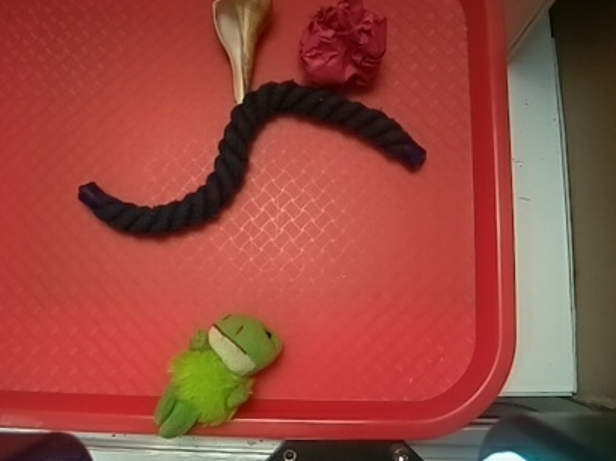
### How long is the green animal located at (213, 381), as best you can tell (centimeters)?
~7 cm

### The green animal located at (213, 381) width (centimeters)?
~4 cm

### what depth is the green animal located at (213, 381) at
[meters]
~0.25 m

